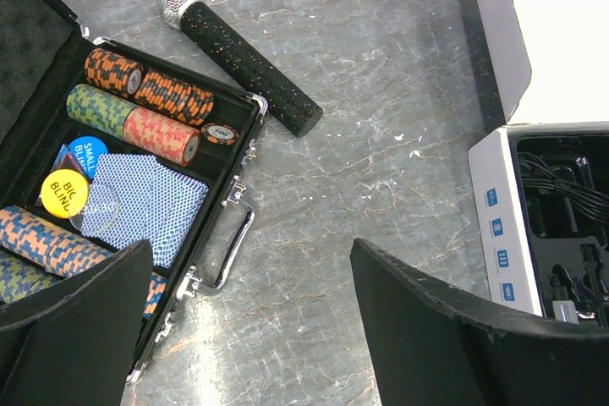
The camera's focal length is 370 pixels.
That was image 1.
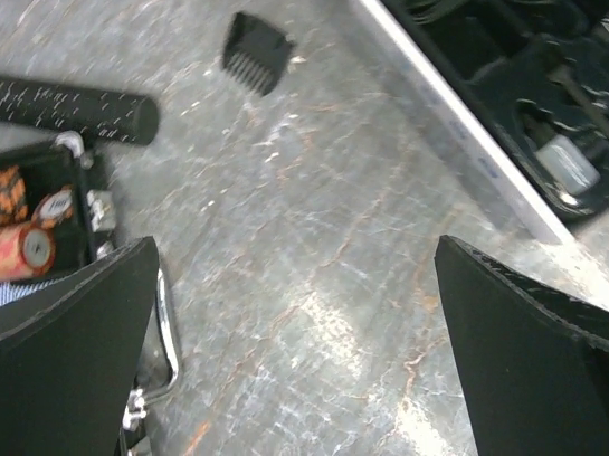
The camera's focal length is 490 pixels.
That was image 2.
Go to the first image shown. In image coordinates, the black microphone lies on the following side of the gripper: left.
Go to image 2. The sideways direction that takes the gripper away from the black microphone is right.
